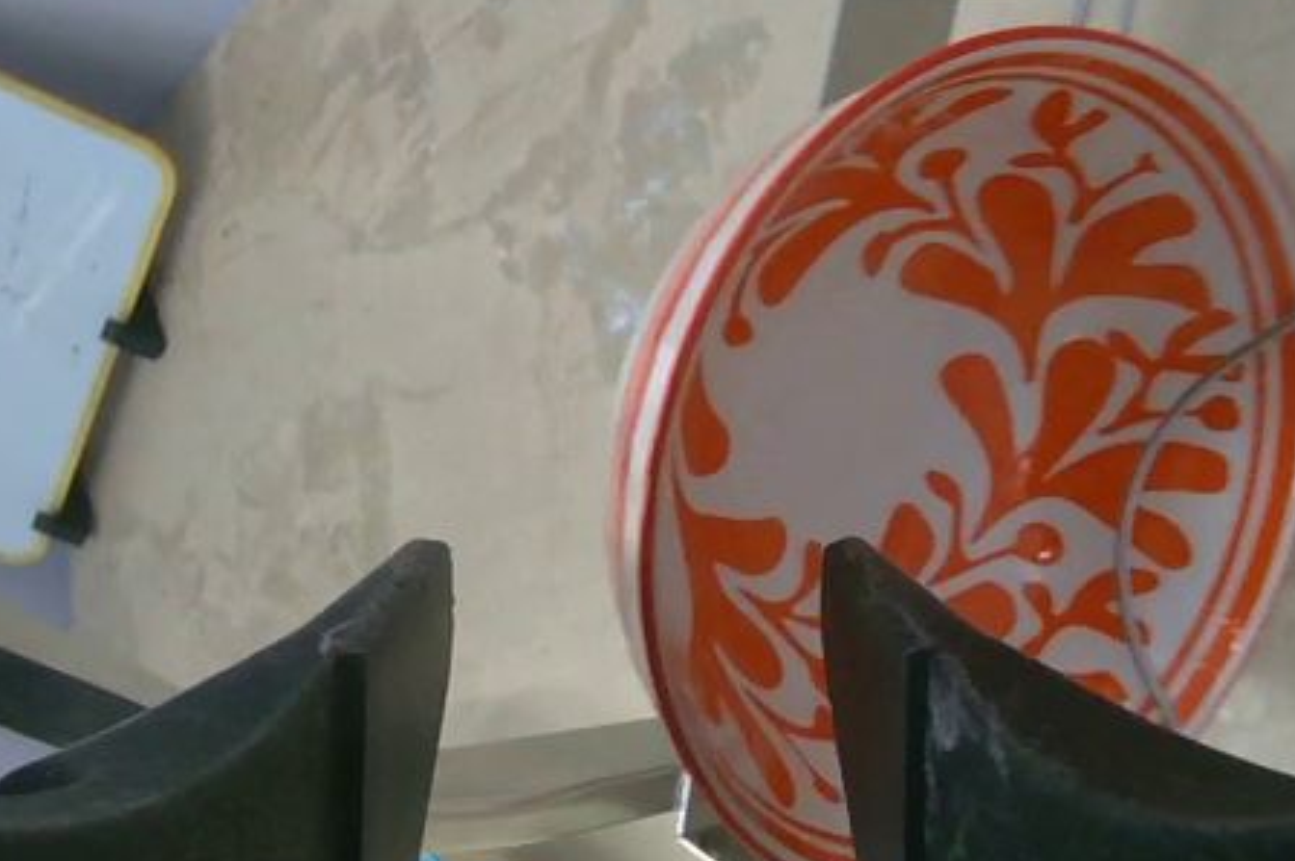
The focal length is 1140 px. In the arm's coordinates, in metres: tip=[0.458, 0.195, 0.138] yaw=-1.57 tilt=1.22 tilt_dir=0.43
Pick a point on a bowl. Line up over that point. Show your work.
Bowl: pixel (923, 348)
Where the gripper would land: (941, 569)
Gap right in the image ~ 0.005 m
Gap up in the image ~ 0.036 m
Image right, in the arm's axes = (cos(yaw), sin(yaw)) = (cos(-1.57), sin(-1.57)) = (0.001, -1.000)
Image up, in the arm's axes = (-sin(yaw), cos(yaw)) = (1.000, 0.001)
Move = gap right * image right + gap up * image up = 0.005 * (0.001, -1.000) + 0.036 * (1.000, 0.001) = (0.036, -0.005) m
Target = tip + move = (0.458, 0.195) + (0.036, -0.005) = (0.494, 0.190) m
Distance to move = sqrt(0.036**2 + (-0.005)**2) = 0.036 m
Lined up before the move (within 0.02 m)? 0.036 >= 0.02, so no
